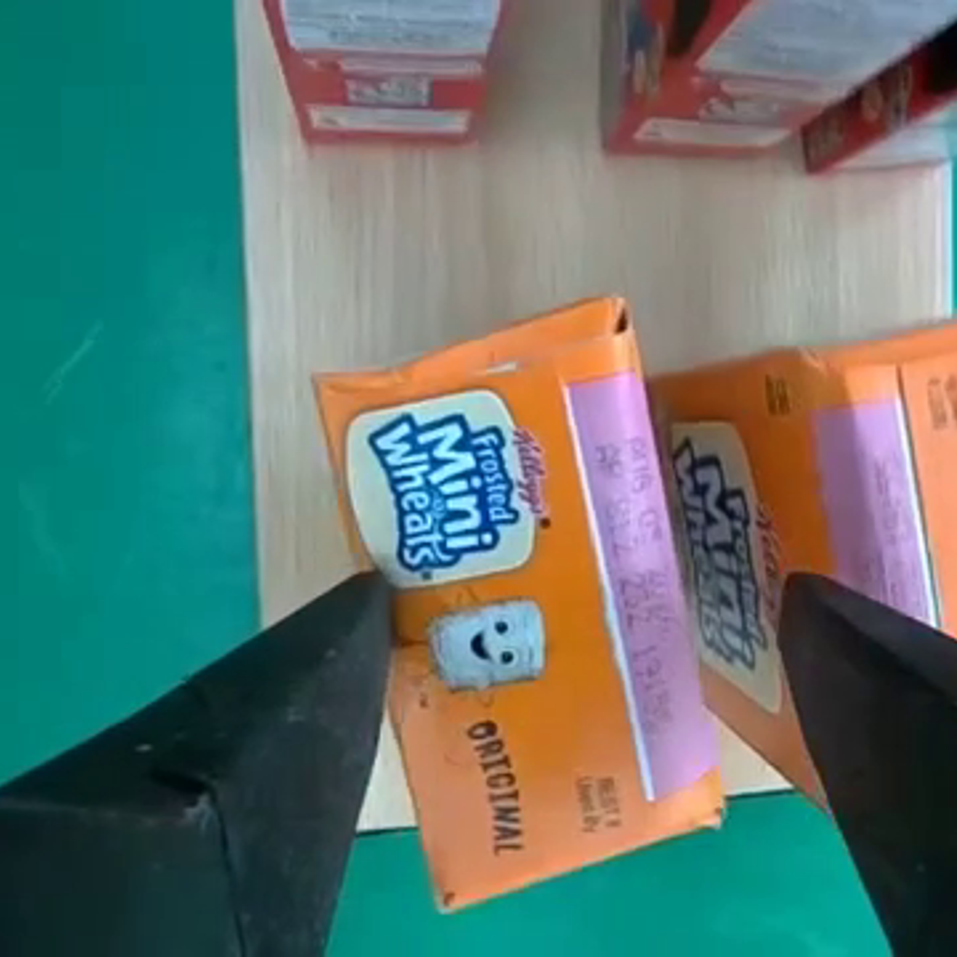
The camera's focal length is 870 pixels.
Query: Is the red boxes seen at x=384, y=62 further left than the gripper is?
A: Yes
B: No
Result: A
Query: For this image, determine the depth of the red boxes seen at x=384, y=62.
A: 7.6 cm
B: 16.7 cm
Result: B
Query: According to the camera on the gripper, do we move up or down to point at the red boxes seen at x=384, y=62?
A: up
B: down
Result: A
